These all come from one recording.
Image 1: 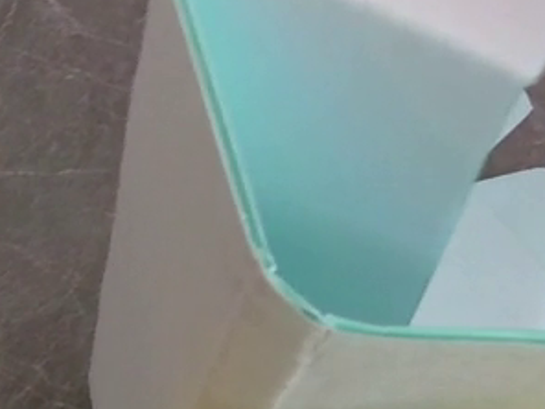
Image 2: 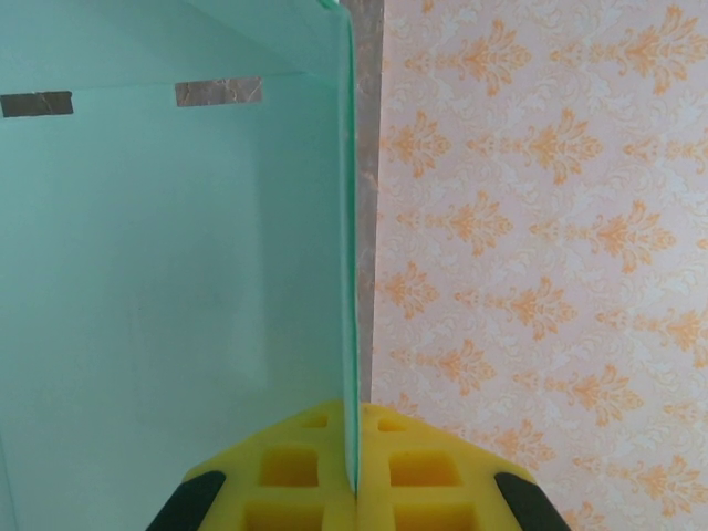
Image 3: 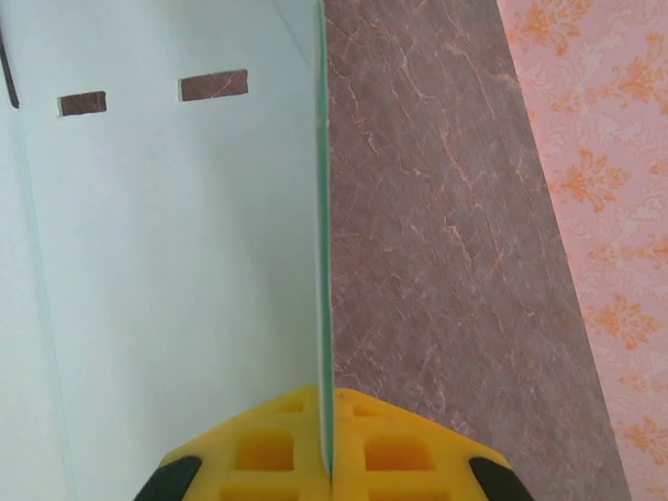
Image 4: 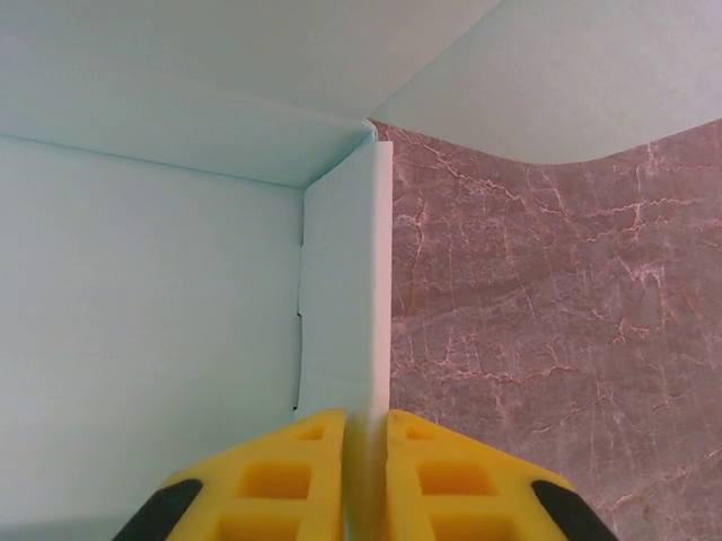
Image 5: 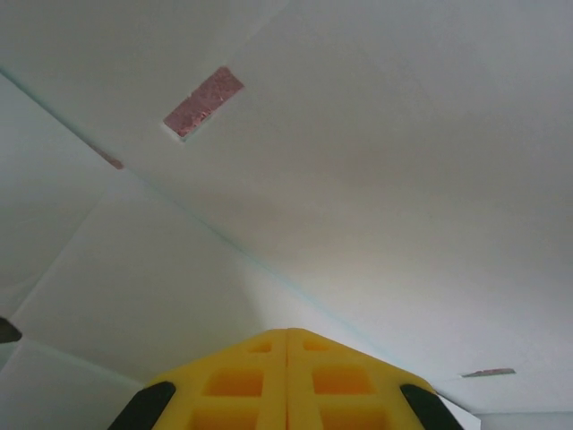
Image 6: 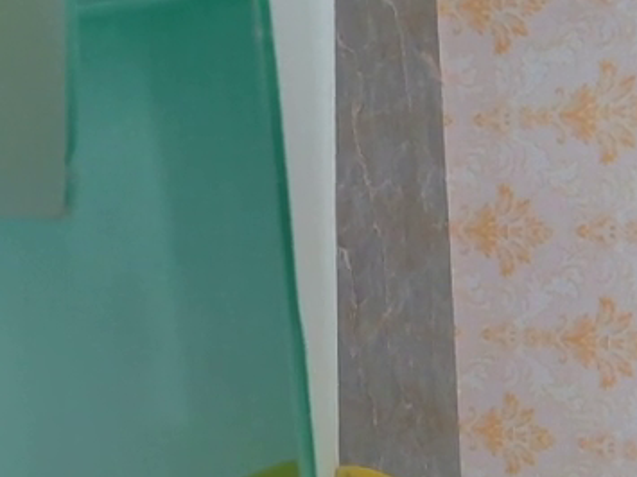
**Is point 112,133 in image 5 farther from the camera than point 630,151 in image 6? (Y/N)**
N

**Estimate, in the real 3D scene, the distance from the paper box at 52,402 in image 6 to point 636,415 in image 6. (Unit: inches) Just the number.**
15.9

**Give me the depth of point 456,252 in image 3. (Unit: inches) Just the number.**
12.3

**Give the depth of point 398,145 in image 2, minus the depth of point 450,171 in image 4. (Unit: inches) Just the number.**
10.0

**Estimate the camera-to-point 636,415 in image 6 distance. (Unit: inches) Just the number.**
17.4

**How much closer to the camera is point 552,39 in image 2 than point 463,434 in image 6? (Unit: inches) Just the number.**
5.9

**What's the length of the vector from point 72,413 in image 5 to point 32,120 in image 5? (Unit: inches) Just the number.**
2.5

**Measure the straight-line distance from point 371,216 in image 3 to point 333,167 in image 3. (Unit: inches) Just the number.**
1.6

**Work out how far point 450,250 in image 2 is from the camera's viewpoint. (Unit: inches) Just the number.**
16.3

